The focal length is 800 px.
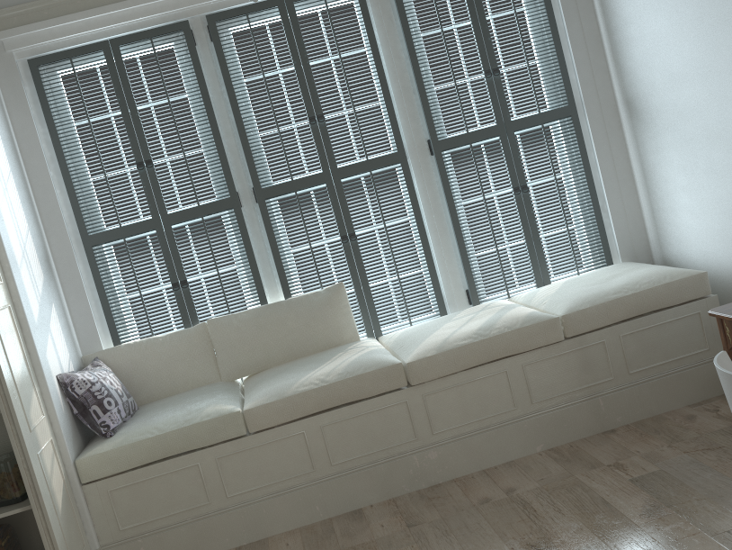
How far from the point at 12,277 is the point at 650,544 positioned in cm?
276

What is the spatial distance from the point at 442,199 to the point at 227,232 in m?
1.23

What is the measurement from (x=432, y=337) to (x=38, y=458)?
1.88 metres

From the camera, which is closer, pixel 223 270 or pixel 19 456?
pixel 19 456

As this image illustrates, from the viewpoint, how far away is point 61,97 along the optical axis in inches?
162

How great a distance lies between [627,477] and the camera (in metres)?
3.39

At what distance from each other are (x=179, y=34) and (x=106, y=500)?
242 centimetres

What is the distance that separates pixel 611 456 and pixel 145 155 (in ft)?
9.06

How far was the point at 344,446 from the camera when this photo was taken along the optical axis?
12.3 ft

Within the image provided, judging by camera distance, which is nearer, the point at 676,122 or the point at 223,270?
the point at 676,122

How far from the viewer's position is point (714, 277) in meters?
4.15

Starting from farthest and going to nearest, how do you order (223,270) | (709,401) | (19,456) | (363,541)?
(223,270) → (709,401) → (363,541) → (19,456)

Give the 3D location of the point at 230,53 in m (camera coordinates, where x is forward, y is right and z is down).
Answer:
(4.30, -0.74, -1.21)

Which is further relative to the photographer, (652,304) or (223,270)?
(223,270)

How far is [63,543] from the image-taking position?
10.6ft

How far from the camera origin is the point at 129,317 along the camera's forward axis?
4.27 metres

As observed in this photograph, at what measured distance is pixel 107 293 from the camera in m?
4.24

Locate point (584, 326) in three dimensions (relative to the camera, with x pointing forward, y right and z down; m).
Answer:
(3.87, 1.05, 0.25)

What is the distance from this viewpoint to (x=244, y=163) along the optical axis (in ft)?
14.3

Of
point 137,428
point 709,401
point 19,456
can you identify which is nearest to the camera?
point 19,456

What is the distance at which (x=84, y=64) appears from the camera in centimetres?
412

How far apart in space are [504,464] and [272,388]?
117 centimetres

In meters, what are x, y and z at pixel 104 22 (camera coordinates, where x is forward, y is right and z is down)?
(4.14, -1.38, -1.33)
